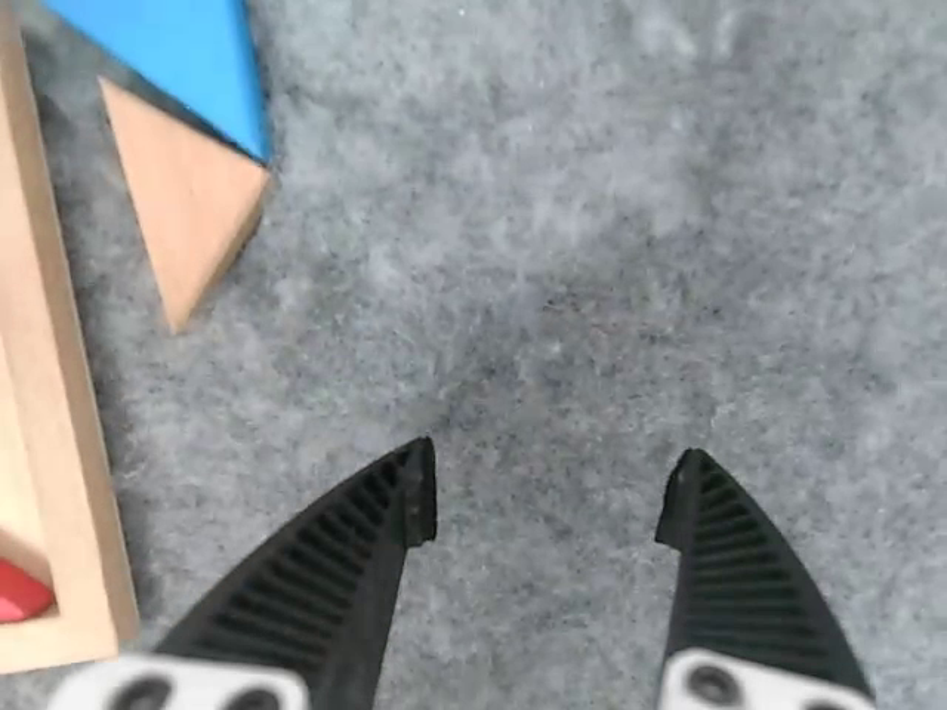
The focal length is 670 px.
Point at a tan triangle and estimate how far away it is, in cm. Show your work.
Pixel: (179, 209)
Endpoints: (134, 206), (267, 169)
Apparent span = sqrt((267 - 134)^2 + (206 - 169)^2) = 138 px
Physical span ≈ 2.5 cm
Depth = focal length * physical span / apparent span = 670 * 2.5 / 138 = 12.1 cm
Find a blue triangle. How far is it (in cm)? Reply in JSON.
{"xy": [179, 52], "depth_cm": 12.0}
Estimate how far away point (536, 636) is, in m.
0.140
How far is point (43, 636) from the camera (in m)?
0.127
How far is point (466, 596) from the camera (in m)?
0.139
